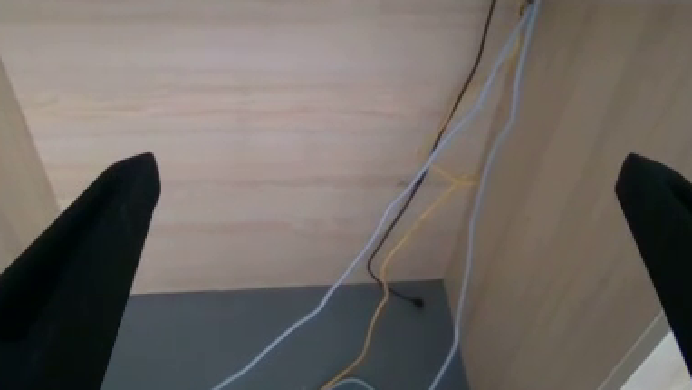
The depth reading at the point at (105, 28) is 827 millimetres.
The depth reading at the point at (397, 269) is 1269 millimetres.
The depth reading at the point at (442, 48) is 900 millimetres.
